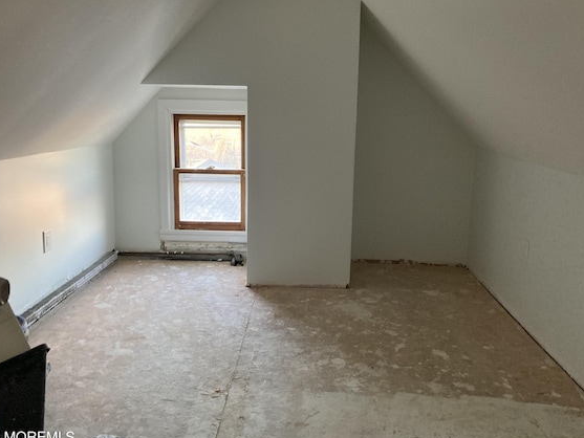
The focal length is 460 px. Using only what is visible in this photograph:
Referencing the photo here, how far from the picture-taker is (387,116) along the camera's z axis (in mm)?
4007

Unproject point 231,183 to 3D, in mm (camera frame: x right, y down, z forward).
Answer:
(-549, -318, 4186)

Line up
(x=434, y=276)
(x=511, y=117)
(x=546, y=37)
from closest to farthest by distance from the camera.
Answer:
1. (x=546, y=37)
2. (x=511, y=117)
3. (x=434, y=276)

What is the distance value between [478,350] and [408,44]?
191 centimetres

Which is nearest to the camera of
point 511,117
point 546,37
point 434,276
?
point 546,37

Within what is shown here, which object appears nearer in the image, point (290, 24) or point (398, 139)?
point (290, 24)

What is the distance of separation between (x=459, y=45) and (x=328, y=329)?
5.65ft

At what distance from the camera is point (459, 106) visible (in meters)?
3.21

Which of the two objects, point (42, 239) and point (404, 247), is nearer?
point (42, 239)

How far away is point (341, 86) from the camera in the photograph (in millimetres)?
3222

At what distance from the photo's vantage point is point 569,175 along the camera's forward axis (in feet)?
7.98

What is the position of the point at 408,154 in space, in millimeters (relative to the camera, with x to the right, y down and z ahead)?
(1020, -566, 4057)

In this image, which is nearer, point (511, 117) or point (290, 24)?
point (511, 117)

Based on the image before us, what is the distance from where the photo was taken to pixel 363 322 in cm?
293

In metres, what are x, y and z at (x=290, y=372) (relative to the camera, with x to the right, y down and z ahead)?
(-0.01, 0.77, 2.36)

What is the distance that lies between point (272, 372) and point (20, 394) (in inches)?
45.3

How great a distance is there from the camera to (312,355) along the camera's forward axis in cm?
252

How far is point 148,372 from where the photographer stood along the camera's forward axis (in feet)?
7.65

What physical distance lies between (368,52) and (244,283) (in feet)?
7.16

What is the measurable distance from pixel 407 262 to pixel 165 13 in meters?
2.87

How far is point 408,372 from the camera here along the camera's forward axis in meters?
2.37

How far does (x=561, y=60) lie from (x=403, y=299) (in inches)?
84.7

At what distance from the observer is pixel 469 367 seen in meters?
2.43
